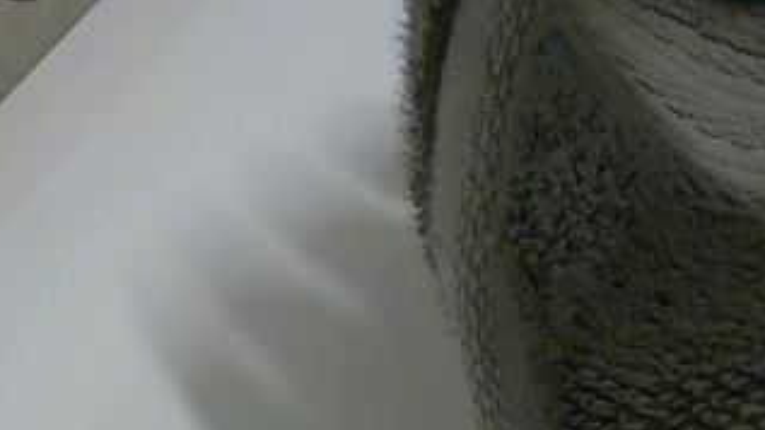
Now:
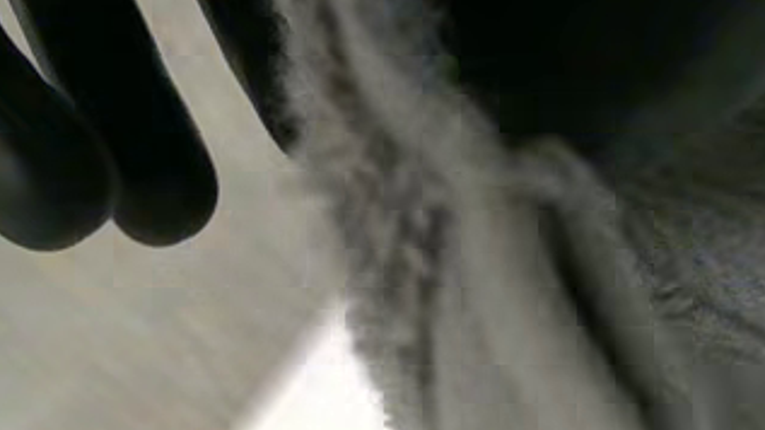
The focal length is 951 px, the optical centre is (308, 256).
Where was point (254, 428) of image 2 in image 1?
[22, 95]
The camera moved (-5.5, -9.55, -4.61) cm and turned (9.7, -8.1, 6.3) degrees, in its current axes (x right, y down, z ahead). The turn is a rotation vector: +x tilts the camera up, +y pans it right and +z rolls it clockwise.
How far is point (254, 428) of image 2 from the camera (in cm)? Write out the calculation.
In image 1: (22, 95)
Lens distortion: small
Corrected for the turn = (22, 95) rotated by (-9.7, 8.1, -6.3) degrees = (160, 284)
Parallax in y = 284 - 428 = -144 px
Pixels from centre = 284 - 256 = 28 px
Depth = (focal length * move down - pixels from centre * move ahead) / parallax = (951 * (-9.55) - 28 * (-4.61)) / (-144) = (-9082.05 - (-129.08)) / (-144) = -8952.97 / (-144) = 62.2 cm
